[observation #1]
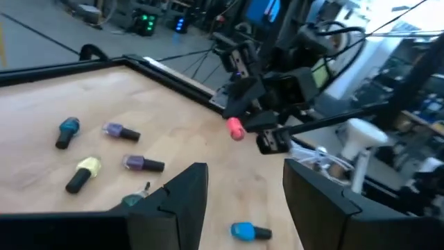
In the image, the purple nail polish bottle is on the left.
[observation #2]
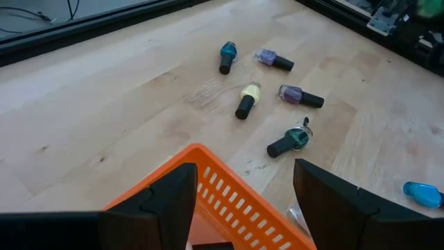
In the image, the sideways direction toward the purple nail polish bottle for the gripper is right.
